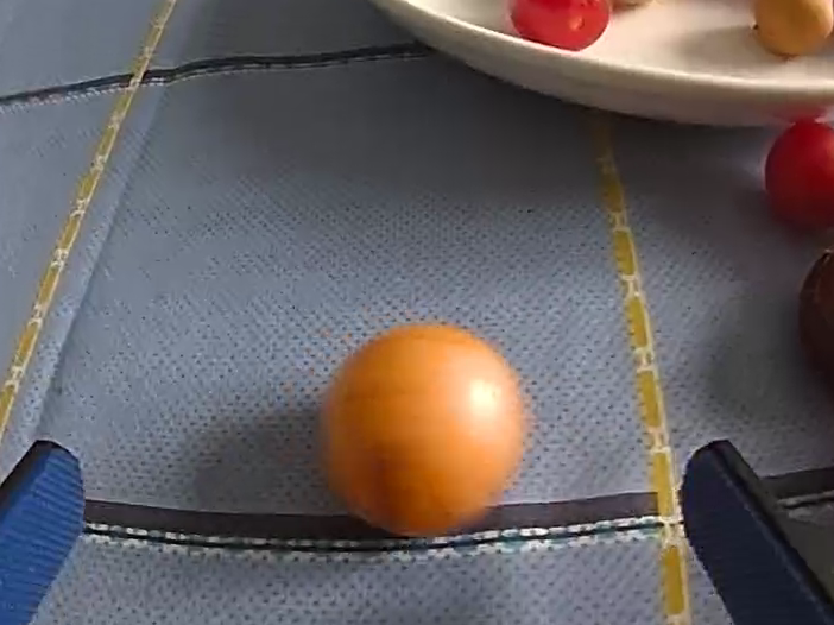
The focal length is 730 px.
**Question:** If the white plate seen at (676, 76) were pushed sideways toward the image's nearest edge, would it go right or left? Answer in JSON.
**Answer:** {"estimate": "right"}

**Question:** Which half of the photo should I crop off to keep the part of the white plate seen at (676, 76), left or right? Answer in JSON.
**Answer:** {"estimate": "left"}

